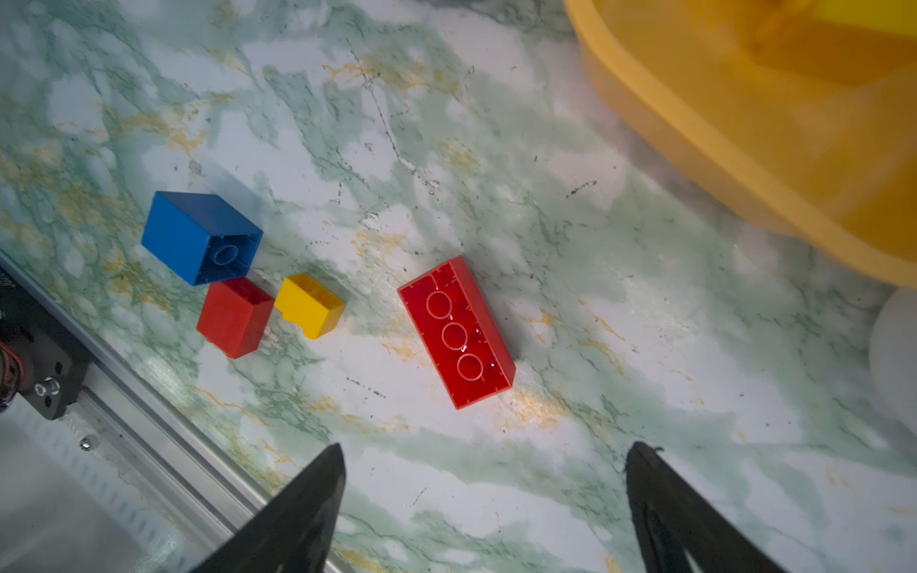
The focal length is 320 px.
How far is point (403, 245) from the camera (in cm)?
17.7
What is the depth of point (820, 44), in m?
0.11
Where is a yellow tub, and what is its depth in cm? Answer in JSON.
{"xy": [800, 148], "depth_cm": 12.9}
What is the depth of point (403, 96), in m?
0.16
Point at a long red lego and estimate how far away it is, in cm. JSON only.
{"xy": [444, 303], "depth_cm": 15.5}
